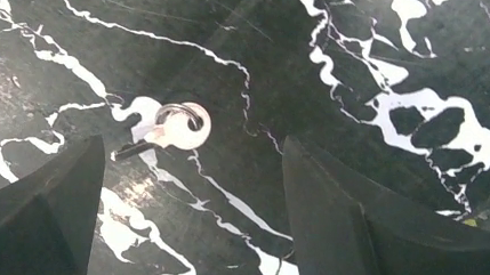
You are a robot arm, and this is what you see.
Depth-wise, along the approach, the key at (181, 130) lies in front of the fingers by 0.5 inches.
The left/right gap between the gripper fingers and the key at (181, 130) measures 0.2 inches left.
